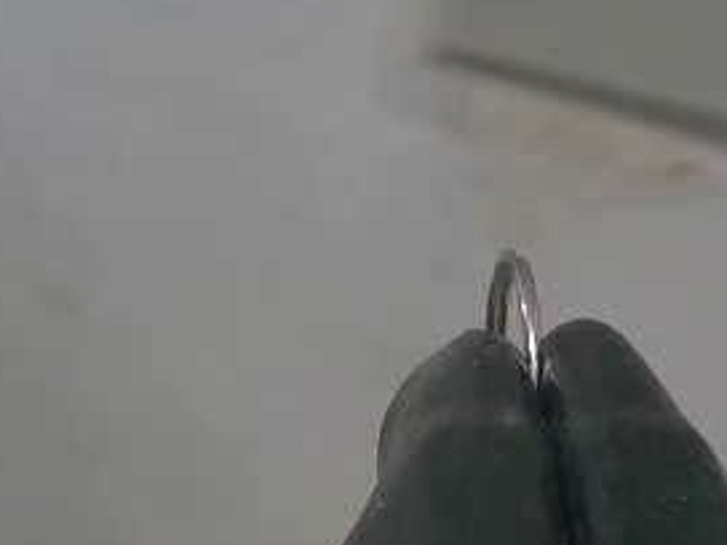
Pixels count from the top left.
Along the optical axis, the spot at (102, 33) is offset behind the spot at (626, 236) by 154 mm.
Along the optical axis, the spot at (394, 199) is offset behind the spot at (648, 522) by 340 mm.
Along the optical axis, the spot at (167, 94) is offset behind the spot at (362, 113) by 72 mm.
The spot at (102, 33) and the spot at (167, 94) sit about 46 mm from each other.
The camera is separated from the spot at (533, 201) by 361 mm.
